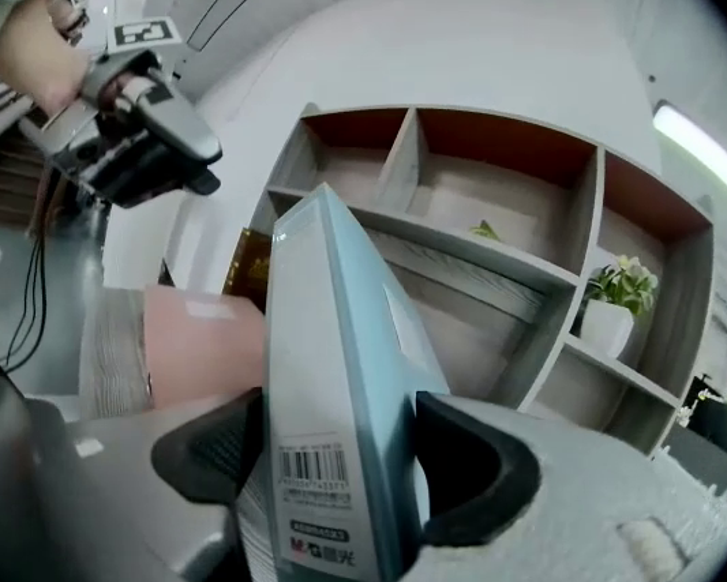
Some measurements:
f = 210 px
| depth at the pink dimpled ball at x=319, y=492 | not in view |
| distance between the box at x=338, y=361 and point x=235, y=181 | 43 inches |
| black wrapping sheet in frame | false |
